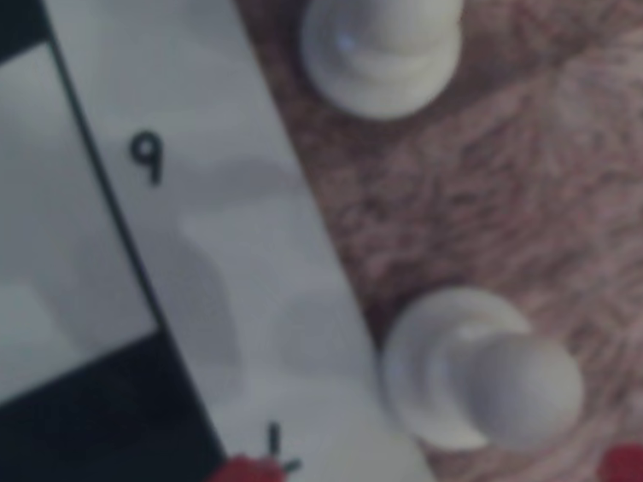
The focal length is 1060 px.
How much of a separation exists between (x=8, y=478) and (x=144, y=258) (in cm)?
3.3

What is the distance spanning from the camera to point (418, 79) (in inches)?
4.60

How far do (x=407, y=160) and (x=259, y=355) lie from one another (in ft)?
0.094

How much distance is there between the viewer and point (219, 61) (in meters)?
0.122

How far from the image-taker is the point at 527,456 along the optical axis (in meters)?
0.123

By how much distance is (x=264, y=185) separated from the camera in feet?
0.400

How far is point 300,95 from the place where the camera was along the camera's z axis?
123 mm

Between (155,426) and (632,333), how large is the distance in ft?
0.192

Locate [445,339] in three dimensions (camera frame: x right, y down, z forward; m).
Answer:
(0.014, 0.011, 0.117)

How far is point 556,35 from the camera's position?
0.406 ft

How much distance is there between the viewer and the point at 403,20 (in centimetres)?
9.5

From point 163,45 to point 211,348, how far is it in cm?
3.6

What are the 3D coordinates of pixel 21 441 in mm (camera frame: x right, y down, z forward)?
(-38, 24, 120)

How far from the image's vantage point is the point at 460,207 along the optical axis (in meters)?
0.123

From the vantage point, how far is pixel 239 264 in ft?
0.399

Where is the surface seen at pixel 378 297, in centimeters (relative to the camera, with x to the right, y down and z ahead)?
(0.7, 0.7, 12.3)

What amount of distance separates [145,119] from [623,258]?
2.35 inches

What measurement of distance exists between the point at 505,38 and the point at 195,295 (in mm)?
48
